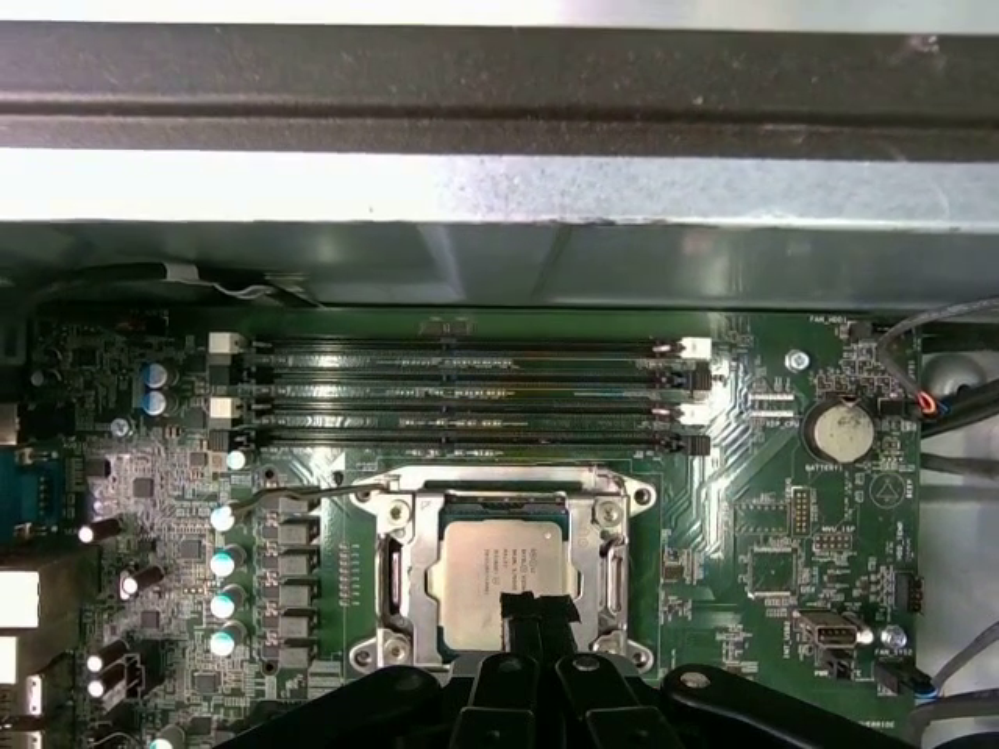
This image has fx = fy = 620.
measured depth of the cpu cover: 0.20 metres.
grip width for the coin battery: 0.02 metres.
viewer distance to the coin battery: 0.20 metres.
